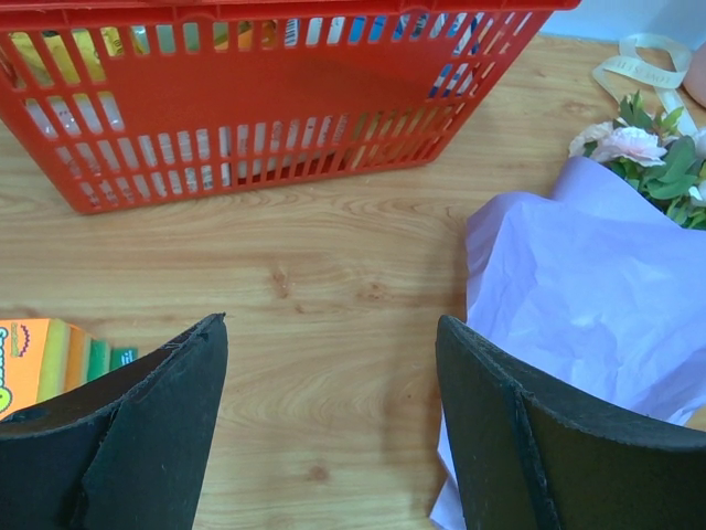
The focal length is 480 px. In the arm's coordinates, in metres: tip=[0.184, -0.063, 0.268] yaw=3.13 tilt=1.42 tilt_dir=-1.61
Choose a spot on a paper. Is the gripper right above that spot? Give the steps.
Paper: at (623, 298)
Going straight down, the gripper lands at: (276, 457)
Offset right in the picture ≈ 0.297 m
Offset up in the picture ≈ 0.133 m
Picture right, in the arm's axes = (cos(yaw), sin(yaw)) = (cos(3.13), sin(3.13)) = (-1.000, 0.012)
Picture up, in the arm's axes = (-sin(yaw), cos(yaw)) = (-0.012, -1.000)
Move = offset right × picture right + offset up × picture up = 0.297 × (-1.000, 0.012) + 0.133 × (-0.012, -1.000) = (-0.299, -0.129) m
Target = tip + move = (0.184, -0.063) + (-0.299, -0.129) = (-0.115, -0.192) m
Distance to move = √((-0.299)² + (-0.129)²) = 0.326 m
Lined up (within 0.02 m)? 0.326 ≥ 0.02, so no
